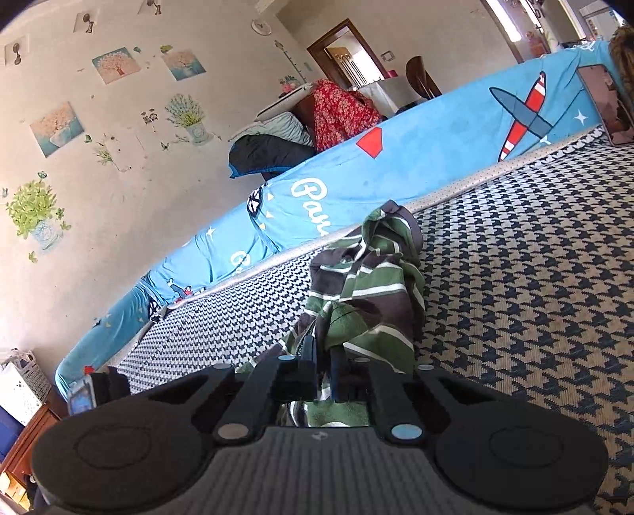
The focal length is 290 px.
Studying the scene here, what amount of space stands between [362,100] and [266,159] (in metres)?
0.649

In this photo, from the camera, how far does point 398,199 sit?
544 mm

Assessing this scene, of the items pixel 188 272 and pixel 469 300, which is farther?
pixel 188 272

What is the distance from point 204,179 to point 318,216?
1440 mm

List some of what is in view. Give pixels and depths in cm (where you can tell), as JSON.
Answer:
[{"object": "mattress", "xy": [534, 277], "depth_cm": 22.4}, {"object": "blanket", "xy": [436, 134], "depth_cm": 46.5}, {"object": "shirt", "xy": [368, 285]}]

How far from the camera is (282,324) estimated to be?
0.466m

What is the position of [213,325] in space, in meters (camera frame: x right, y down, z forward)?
(-0.241, 0.115, 0.643)

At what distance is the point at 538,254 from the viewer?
0.239m

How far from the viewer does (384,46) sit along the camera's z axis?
9.821 feet

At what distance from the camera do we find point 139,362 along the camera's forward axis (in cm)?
74.7

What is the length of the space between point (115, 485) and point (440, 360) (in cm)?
24.3

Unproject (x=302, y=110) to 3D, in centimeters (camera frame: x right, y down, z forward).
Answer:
(-9.3, -91.3, 145.4)

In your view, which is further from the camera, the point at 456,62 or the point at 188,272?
the point at 456,62

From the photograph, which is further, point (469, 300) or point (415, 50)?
point (415, 50)

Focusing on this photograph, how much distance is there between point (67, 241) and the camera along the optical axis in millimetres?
1146

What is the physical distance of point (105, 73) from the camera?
4.105 ft

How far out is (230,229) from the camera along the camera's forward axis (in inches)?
30.53

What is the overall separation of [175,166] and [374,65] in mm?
3245
